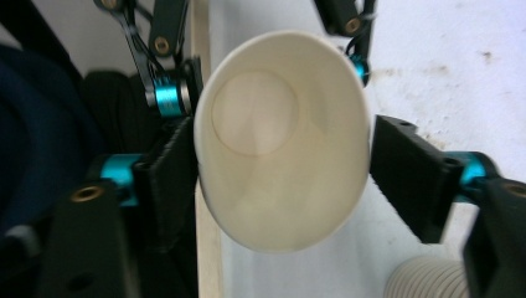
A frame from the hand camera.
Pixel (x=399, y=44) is 0.0 cm above the table.
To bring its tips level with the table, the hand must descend 9.1 cm.
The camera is 19.9 cm above the table.
